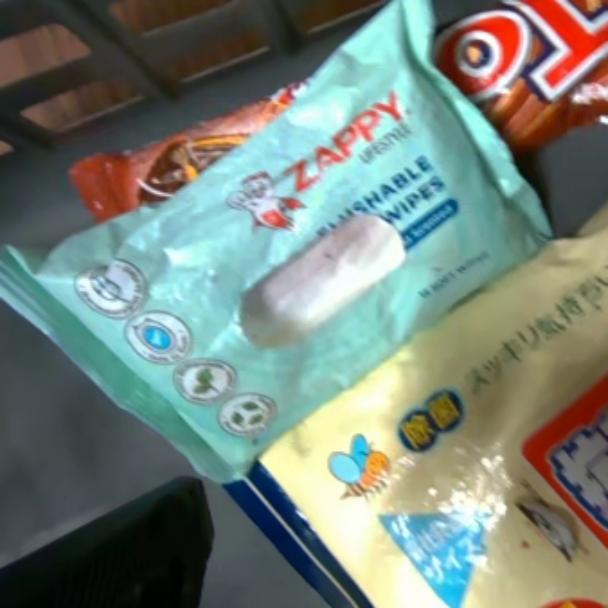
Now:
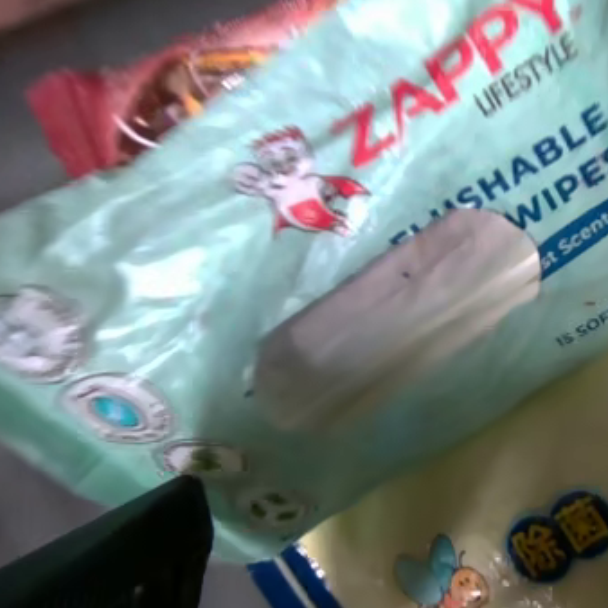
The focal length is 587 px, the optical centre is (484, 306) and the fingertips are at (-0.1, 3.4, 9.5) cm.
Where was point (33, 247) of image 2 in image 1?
[112, 244]
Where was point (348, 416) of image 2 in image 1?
[297, 341]
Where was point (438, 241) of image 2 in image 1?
[345, 236]
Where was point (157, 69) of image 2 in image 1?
[165, 149]
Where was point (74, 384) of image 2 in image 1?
[135, 317]
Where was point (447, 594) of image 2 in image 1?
[363, 472]
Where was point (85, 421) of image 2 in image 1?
[138, 345]
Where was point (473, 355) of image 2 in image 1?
[370, 301]
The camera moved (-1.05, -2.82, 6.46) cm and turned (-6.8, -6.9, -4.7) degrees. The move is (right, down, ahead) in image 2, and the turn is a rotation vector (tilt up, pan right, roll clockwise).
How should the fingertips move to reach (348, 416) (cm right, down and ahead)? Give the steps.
Same point in image 1: (297, 341)
Lens distortion: small
Corrected for the turn = (297, 341) rotated by (6.8, 6.9, 4.7) degrees = (373, 259)
Shift in y = 259 - 416 = -157 px
Pixels from centre = 259 - 306 = -47 px
Depth = (focal length · move down - pixels from centre · move ahead) / shift = (587 · (-2.82) - (-47) · 6.46) / (-157) = (-1655.34 - (-303.62)) / (-157) = -1351.72 / (-157) = 8.6 cm
Right of the camera = (x - centre x) · depth / focal length = (348 - 484) · 8.6 / 587 = -2.0 cm
Down from the camera = (y - centre y) · depth / focal length = (416 - 306) · 8.6 / 587 = 1.6 cm
Offset = (right, down, depth) - fingertips = (-2.0, 1.6, 8.6) - (-0.1, 3.4, 9.5) = (-1.9, -1.8, -0.9) cm
Would the fingertips close on that exact spot? no
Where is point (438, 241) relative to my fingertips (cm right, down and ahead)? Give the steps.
Same point in image 1: (345, 236)
Lens distortion: small
Corrected for the turn = (345, 236) rotated by (6.8, 6.9, 4.7) degrees = (425, 158)
Shift in y = 158 - 241 = -83 px
Pixels from centre = 158 - 306 = -148 px
Depth = (focal length · move down - pixels from centre · move ahead) / shift = (587 · (-2.82) - (-148) · 6.46) / (-83) = (-1655.34 - (-956.08)) / (-83) = -699.26 / (-83) = 8.4 cm
Right of the camera = (x - centre x) · depth / focal length = (438 - 484) · 8.4 / 587 = -0.7 cm
Down from the camera = (y - centre y) · depth / focal length = (241 - 306) · 8.4 / 587 = -0.9 cm
Offset = (right, down, depth) - fingertips = (-0.7, -0.9, 8.4) - (-0.1, 3.4, 9.5) = (-0.6, -4.3, -1.1) cm
Would the fingertips close on that exact spot? no
